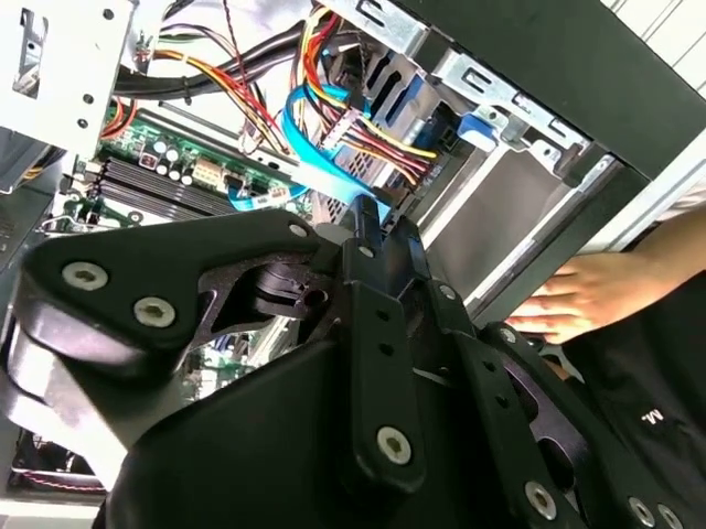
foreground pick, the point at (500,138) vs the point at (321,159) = the point at (321,159)
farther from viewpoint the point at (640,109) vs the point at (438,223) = the point at (438,223)
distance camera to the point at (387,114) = 22.9 centimetres
